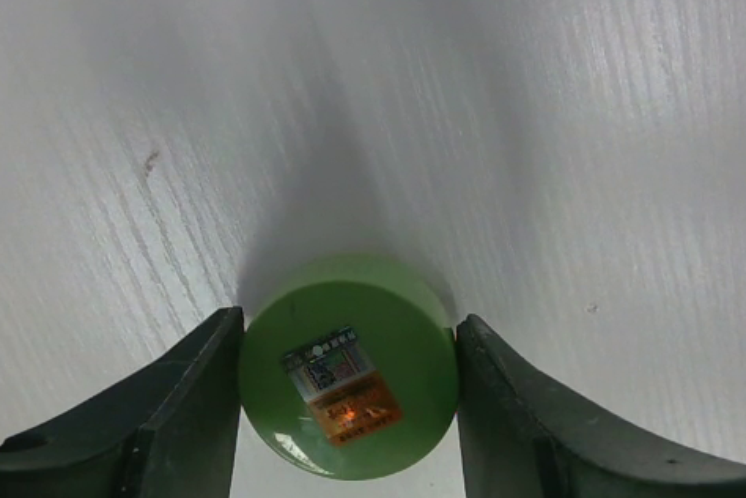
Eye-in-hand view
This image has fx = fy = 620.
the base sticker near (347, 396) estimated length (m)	0.02
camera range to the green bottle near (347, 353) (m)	0.13
